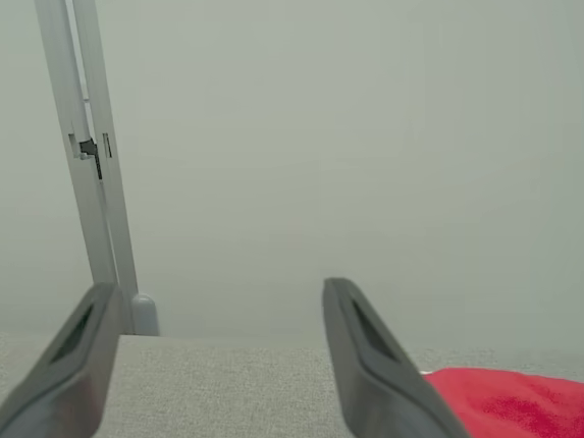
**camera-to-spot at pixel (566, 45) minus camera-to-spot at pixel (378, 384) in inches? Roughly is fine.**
About 23 inches

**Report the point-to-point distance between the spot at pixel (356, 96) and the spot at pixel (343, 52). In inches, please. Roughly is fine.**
About 2 inches

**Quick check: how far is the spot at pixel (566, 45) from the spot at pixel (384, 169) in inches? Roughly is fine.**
About 10 inches

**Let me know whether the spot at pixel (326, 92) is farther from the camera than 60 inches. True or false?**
False

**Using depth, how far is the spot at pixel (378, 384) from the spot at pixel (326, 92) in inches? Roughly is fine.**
About 25 inches

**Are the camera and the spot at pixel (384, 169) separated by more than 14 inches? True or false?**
True

